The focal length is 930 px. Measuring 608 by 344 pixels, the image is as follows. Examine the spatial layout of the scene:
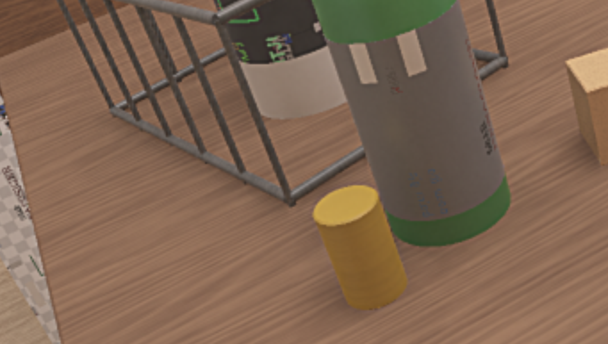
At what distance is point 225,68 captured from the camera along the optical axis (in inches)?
28.57

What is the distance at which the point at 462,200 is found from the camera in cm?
41.5

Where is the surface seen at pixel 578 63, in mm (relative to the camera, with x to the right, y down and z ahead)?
(134, -53, 445)

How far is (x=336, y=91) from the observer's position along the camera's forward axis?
59.5cm

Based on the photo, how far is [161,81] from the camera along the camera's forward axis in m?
0.724

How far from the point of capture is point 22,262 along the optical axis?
63.39 inches

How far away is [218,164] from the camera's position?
566 mm

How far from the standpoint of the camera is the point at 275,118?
24.15 inches

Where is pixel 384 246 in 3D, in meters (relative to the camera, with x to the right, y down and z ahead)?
(0.034, 0.032, 0.393)

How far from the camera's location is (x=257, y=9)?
56.9cm

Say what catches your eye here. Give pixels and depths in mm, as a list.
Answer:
- cylinder [361, 246]: 388 mm
- bottle [403, 54]: 381 mm
